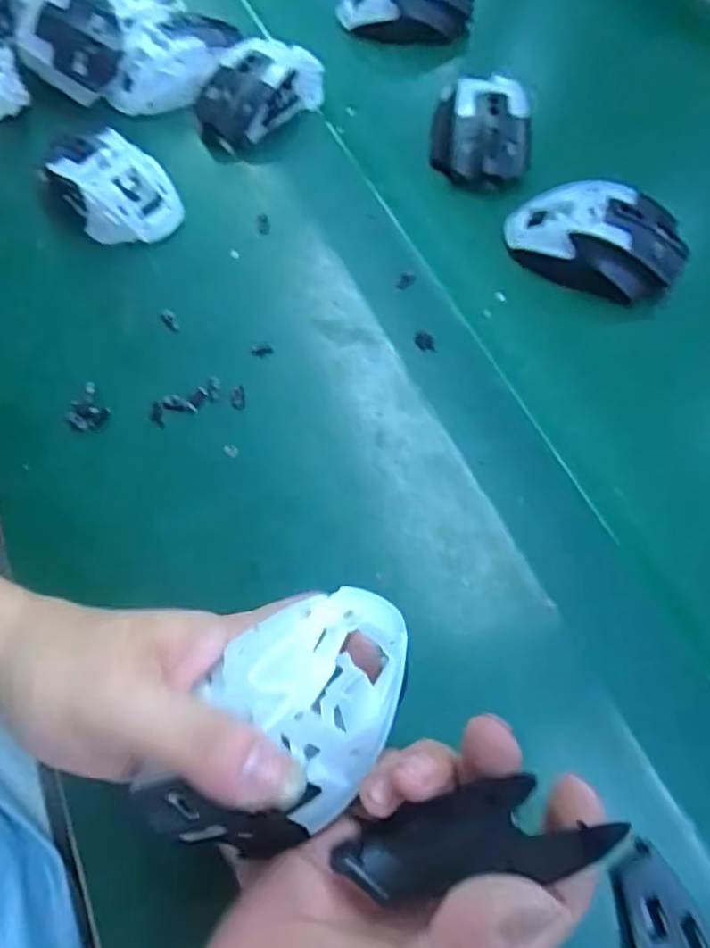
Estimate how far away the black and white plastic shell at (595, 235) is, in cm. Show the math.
Opposite edges: (510, 214), (681, 271)
True span ~ 12.2 cm
Apparent span = sqrt((681 - 510)**2 + (271 - 214)**2) = 180 px
Focal length ~ 620 px
Depth = focal length * true span / apparent span = 620 * 12.2 / 180 = 42.0 cm
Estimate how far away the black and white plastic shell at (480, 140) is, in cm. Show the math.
Opposite edges: (480, 77), (480, 191)
True span ~ 8.5 cm
Apparent span = 191 - 77 = 114 px
Depth = focal length * true span / apparent span = 620 * 8.5 / 114 = 46.2 cm
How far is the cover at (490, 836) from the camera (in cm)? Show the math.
Opposite edges: (329, 865), (628, 823)
True span ~ 9.3 cm
Apparent span = sqrt((628 - 329)**2 + (865 - 823)**2) = 302 px
Depth = focal length * true span / apparent span = 620 * 9.3 / 302 = 19.1 cm
